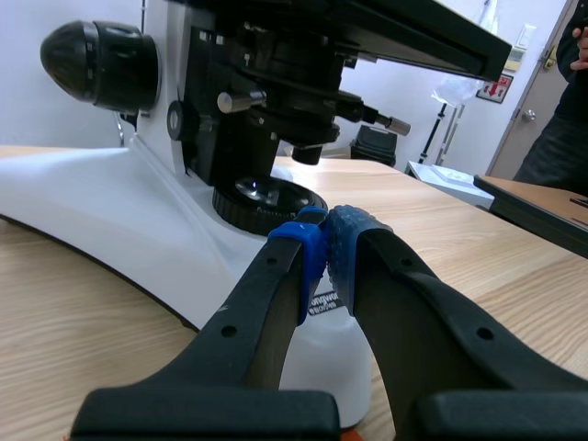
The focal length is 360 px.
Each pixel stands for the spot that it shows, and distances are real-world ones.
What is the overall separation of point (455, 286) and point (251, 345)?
325mm

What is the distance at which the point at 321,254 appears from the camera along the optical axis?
0.121m

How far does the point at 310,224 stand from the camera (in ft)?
0.391

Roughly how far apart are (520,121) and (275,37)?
3496 millimetres

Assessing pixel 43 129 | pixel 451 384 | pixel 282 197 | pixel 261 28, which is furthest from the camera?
pixel 43 129

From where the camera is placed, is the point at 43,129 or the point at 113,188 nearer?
the point at 113,188

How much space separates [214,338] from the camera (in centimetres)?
6.8

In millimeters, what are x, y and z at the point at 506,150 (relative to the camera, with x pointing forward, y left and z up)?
(3109, -1816, 668)

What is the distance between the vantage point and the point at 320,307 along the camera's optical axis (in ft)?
0.555

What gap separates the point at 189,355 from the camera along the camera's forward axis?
64 mm

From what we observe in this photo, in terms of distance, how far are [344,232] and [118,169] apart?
192 millimetres

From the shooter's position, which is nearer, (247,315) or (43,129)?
(247,315)

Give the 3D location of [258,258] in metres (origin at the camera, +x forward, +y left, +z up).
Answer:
(0.096, 0.010, -0.008)

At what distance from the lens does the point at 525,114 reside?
2963mm

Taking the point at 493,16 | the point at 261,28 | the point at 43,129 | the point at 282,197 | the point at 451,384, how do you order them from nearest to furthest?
the point at 451,384 < the point at 261,28 < the point at 282,197 < the point at 43,129 < the point at 493,16

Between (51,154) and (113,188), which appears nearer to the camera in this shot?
(113,188)

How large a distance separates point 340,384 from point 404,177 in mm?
615

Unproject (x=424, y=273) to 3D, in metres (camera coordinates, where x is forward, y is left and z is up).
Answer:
(0.089, -0.031, -0.011)

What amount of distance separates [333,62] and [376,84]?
90.04 inches

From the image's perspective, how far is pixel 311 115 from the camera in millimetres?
188

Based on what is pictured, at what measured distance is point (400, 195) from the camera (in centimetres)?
59.0

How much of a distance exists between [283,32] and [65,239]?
0.185 meters

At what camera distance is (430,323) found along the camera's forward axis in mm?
75
